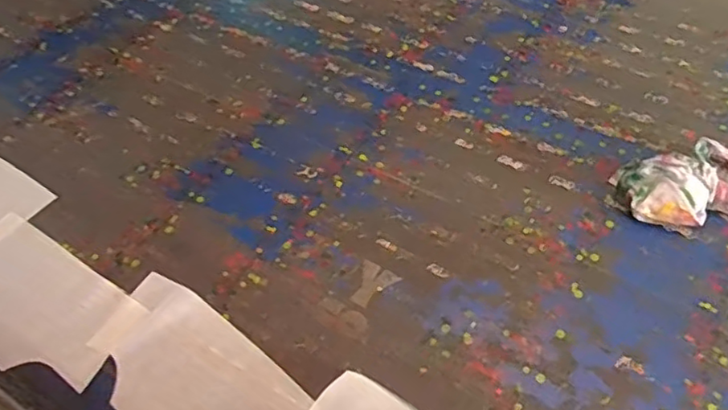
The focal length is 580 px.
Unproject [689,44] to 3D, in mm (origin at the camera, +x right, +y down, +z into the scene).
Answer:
(532, -262, 895)

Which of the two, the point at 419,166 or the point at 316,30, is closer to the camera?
the point at 419,166

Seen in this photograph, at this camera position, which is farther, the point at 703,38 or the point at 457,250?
the point at 703,38

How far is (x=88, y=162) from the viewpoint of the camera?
2.783 ft

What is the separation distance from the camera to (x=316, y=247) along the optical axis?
74.2 cm

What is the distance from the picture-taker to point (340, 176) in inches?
31.82

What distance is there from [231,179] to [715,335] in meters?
0.625

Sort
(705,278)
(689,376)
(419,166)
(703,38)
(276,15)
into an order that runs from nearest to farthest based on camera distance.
(689,376) < (705,278) < (419,166) < (703,38) < (276,15)

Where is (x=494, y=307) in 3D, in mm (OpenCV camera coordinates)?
(152, 117, 667)

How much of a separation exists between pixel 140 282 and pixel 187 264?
0.185ft

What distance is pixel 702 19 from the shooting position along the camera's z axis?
93.3cm

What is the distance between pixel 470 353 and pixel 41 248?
55.6cm

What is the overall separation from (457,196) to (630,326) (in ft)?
0.861

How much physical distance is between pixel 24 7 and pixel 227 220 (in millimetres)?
689

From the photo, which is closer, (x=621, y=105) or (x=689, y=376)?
(x=689, y=376)

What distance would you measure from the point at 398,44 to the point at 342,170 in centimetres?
28.8

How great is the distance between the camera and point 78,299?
2.399ft

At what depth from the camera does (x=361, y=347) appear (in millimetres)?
656

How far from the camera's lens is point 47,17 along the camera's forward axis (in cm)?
109.8

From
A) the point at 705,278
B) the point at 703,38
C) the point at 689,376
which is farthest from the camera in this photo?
the point at 703,38

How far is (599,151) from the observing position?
0.790m

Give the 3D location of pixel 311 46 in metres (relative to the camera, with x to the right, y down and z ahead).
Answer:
(-0.087, -0.272, 0.994)

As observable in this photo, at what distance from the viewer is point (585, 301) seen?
65.6 centimetres
